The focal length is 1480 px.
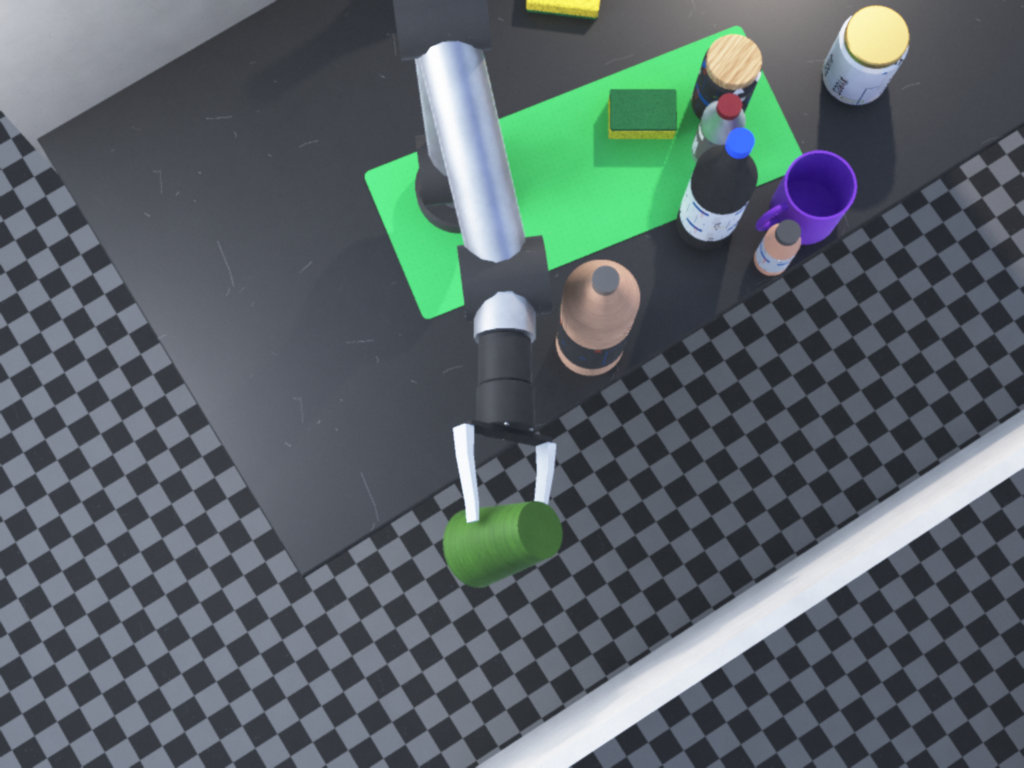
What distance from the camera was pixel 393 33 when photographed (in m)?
1.988

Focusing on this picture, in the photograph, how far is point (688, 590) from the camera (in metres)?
2.652

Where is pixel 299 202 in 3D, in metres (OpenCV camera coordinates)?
(-0.279, -0.239, 1.942)

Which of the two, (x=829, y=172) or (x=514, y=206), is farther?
(x=829, y=172)

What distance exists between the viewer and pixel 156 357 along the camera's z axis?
2731 mm

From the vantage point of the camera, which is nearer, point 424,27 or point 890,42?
point 424,27

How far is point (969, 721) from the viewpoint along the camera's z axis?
8.561 ft

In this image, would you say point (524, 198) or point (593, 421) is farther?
point (593, 421)

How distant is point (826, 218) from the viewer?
5.996 ft

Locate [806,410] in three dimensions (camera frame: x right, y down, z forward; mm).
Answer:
(541, 49, 2716)

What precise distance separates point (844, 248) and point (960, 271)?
0.220 metres

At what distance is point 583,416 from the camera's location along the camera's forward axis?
2713 millimetres

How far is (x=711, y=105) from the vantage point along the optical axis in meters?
1.836

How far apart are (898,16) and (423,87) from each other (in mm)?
636

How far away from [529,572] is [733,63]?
3.720 ft

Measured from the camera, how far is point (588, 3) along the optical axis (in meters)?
1.965

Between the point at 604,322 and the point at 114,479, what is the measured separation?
52.96 inches
